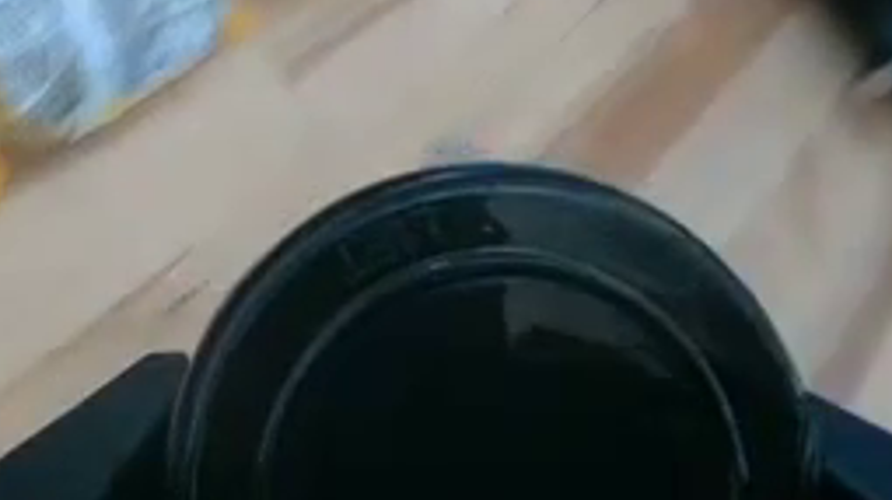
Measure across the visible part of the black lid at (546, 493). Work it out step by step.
Real span ≈ 4.5 cm
Endpoints: (173, 493), (809, 493)
Span in the image = 809 - 173 = 636 px
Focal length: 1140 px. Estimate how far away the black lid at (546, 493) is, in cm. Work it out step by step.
Distance = focal length · real span / span in the image = 1140 · 4.5 / 636 = 8.1 cm
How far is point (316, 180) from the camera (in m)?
0.369
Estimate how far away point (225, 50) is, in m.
0.368
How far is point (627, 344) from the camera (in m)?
0.079
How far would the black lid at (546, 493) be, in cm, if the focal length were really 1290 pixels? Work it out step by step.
Distance = focal length · real span / span in the image = 1290 · 4.5 / 636 = 9.1 cm
